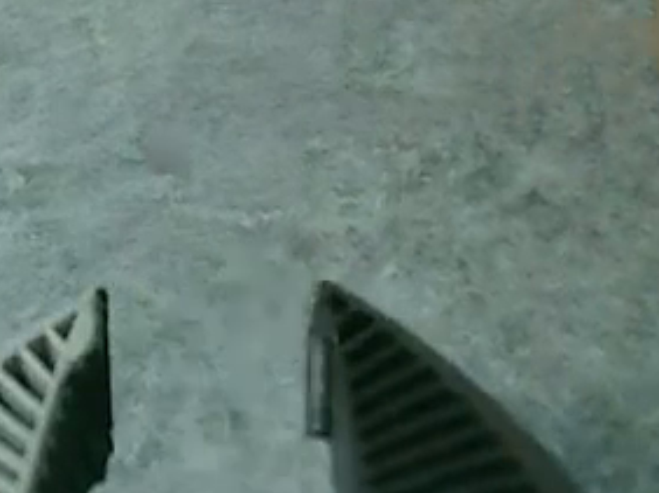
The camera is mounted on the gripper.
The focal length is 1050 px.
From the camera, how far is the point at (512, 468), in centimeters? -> 9.8 cm
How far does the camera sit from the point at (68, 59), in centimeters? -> 31.6 cm
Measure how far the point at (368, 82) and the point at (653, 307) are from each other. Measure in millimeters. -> 97 mm
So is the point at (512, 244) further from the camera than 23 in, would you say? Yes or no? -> No
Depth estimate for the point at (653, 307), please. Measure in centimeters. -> 24.4 cm
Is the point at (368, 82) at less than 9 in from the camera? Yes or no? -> No
